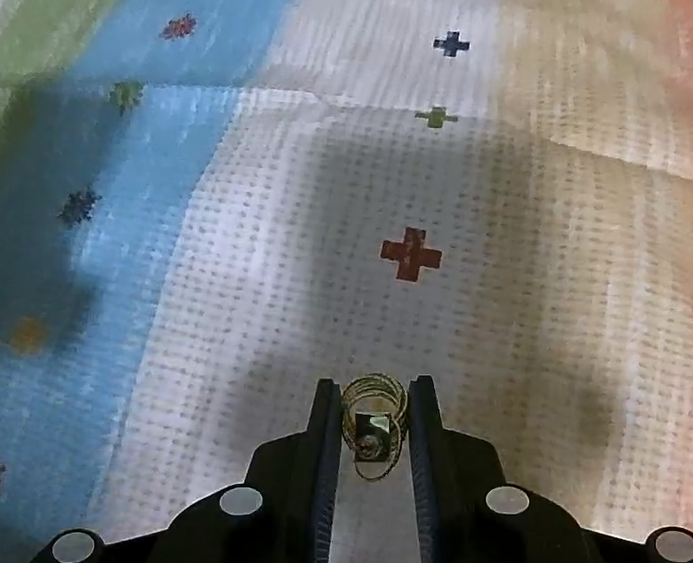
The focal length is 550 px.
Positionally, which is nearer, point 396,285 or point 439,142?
point 396,285

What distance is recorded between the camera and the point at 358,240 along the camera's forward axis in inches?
7.53

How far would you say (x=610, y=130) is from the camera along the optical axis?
20.4 cm

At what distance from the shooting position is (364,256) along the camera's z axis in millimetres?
189

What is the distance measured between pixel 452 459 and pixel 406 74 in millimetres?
180

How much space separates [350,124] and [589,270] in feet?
0.353

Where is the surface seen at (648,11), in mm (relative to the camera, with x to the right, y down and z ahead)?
(162, -147, 238)

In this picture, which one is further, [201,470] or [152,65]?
[152,65]

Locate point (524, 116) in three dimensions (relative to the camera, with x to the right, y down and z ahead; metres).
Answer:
(0.073, -0.068, 0.210)

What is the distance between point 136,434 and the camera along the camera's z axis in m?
0.172

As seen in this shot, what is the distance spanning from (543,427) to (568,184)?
3.62 inches

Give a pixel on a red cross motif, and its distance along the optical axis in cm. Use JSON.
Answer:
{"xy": [411, 253], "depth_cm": 18.7}

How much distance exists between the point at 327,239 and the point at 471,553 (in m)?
0.135

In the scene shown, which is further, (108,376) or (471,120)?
(471,120)

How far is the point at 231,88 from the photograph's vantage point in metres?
0.230

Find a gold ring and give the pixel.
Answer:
(373, 421)

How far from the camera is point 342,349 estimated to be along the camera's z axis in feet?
0.582

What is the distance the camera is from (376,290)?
0.184m

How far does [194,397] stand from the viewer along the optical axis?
17.5 cm
